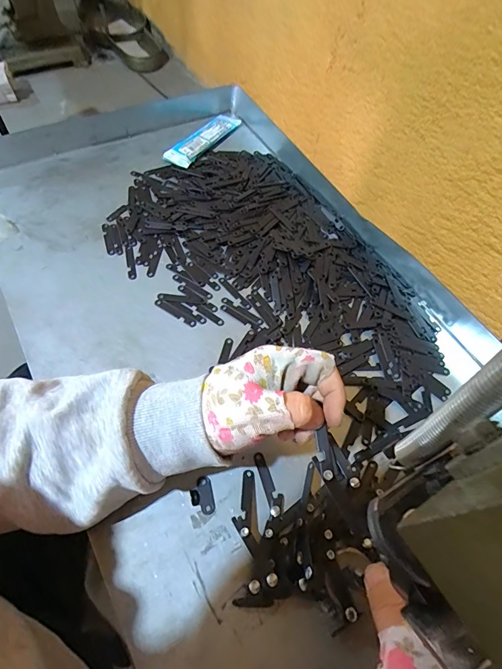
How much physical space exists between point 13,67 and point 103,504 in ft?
8.254

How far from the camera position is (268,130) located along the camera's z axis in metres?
0.566

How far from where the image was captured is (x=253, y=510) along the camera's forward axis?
0.305 metres

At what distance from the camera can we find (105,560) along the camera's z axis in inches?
11.16

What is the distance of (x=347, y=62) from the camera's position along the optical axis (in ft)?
4.053

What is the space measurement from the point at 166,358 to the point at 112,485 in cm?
14.9

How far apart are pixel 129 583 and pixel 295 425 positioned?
0.569 feet

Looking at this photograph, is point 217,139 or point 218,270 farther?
point 217,139

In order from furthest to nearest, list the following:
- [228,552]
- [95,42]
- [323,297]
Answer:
[95,42] → [323,297] → [228,552]

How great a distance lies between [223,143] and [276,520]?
50.2cm

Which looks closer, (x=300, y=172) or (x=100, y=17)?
(x=300, y=172)

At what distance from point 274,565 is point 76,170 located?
518 millimetres

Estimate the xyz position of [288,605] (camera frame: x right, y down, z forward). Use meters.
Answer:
(0.027, 0.198, 0.279)

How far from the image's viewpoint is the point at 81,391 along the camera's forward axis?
10.38 inches

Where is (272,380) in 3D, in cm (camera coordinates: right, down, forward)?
(1.5, 3.1, 25.7)

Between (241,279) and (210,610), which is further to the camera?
(241,279)

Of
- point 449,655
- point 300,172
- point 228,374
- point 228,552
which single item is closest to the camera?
point 449,655

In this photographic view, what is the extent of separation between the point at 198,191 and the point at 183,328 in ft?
0.707

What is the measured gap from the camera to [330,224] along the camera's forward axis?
475 millimetres

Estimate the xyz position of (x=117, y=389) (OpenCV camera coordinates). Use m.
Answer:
(-0.090, 0.037, 0.259)

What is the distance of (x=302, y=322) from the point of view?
1.331 feet

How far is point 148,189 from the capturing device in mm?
503

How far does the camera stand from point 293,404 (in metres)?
0.236
